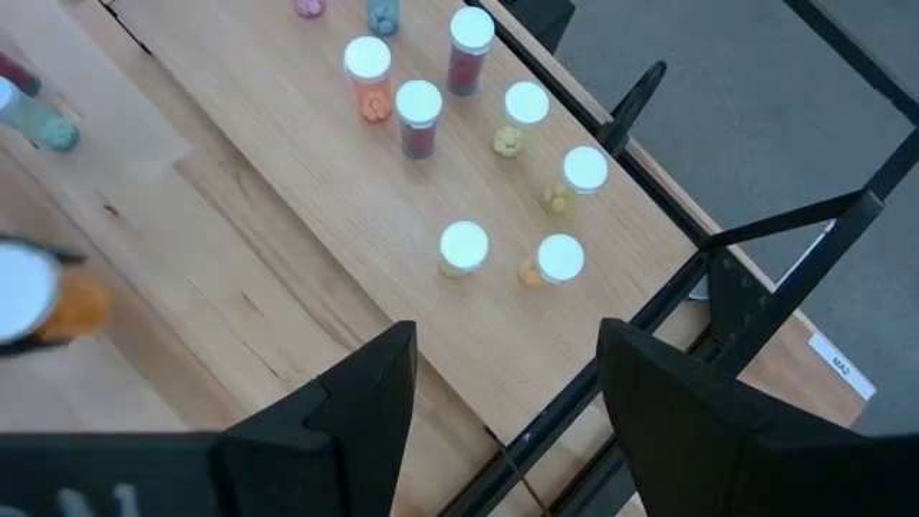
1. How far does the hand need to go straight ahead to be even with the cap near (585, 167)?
Looks like 17.6 cm.
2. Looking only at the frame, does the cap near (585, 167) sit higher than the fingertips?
Yes.
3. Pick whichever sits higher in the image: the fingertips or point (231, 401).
In the image, the fingertips appear higher than point (231, 401).
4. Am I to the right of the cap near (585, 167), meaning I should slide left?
no
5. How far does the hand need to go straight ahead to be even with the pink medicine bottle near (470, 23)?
About 21.2 cm along the axis.
